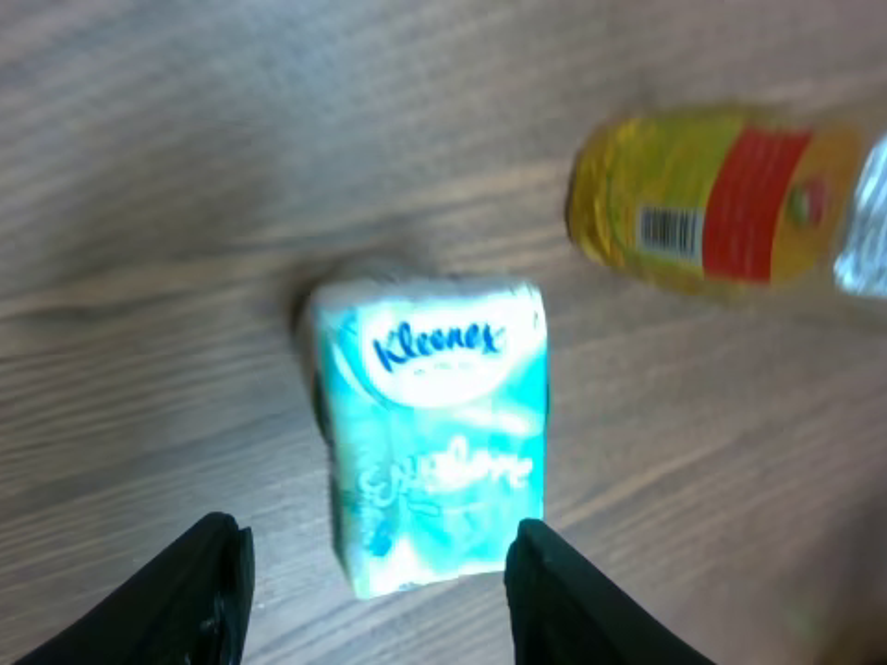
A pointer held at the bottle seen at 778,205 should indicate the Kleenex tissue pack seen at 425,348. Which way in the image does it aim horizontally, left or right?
left

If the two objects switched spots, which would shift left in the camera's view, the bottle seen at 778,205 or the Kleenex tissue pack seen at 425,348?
the bottle

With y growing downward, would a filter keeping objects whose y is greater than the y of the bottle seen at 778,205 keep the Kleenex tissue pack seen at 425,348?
yes

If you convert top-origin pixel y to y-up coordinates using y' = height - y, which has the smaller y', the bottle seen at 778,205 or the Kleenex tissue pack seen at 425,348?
the Kleenex tissue pack

